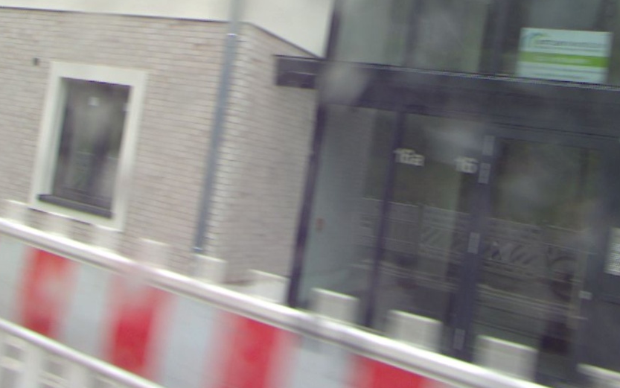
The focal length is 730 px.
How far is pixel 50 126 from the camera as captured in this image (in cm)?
817

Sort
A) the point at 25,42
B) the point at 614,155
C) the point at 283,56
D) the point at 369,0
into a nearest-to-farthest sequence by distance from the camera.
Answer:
the point at 614,155 < the point at 283,56 < the point at 25,42 < the point at 369,0

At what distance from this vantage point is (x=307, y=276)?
30.3ft

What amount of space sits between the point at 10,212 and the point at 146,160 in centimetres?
207

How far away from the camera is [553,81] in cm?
630

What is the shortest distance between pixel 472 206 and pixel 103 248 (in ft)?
12.8

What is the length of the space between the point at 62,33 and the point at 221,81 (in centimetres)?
230

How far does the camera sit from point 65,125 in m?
8.21

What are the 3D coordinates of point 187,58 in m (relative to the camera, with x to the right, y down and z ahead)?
(-1.26, -1.32, 7.32)

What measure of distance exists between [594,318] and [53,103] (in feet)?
19.9

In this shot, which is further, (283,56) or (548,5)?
(548,5)

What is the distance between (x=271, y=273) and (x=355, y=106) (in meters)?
2.06

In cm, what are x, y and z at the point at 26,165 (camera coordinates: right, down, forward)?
(-329, -31, 827)

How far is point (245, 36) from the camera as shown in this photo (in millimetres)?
7040

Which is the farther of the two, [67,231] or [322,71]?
[67,231]

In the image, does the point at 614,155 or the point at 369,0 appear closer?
the point at 614,155

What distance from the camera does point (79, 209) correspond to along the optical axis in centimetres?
787

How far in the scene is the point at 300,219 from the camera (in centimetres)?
861

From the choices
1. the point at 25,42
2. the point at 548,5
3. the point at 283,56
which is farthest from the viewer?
the point at 548,5

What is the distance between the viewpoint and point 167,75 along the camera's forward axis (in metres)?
7.43

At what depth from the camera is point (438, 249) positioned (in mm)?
14205

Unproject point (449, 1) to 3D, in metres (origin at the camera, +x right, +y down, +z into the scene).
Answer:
(2.37, -3.19, 12.66)

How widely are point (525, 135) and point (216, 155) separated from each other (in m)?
3.13
